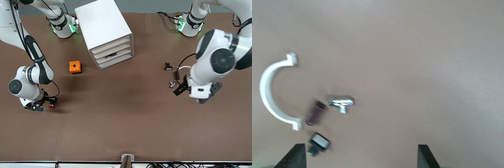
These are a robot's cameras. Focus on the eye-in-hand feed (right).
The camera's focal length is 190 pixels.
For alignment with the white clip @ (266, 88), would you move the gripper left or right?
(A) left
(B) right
(A) left
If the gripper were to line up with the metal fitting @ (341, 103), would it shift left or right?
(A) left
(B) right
(A) left
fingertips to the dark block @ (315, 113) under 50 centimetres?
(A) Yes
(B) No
(A) Yes
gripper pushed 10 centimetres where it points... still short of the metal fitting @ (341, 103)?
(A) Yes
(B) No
(A) Yes
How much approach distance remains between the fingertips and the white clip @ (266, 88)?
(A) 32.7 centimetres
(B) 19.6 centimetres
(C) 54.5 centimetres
(A) 32.7 centimetres
